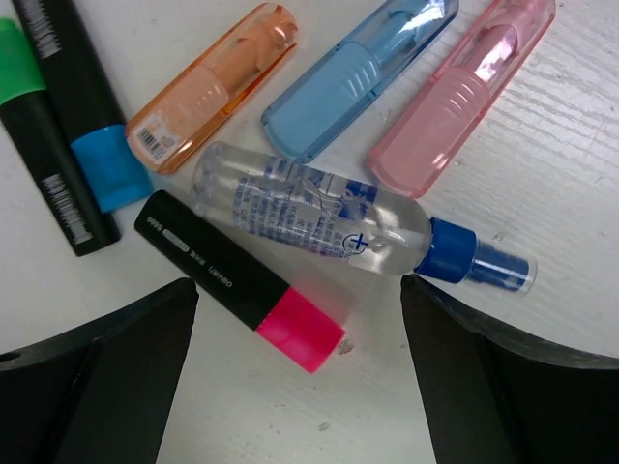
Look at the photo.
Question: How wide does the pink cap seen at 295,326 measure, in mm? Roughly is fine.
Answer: Roughly 32 millimeters

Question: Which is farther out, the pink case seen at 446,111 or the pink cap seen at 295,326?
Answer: The pink cap

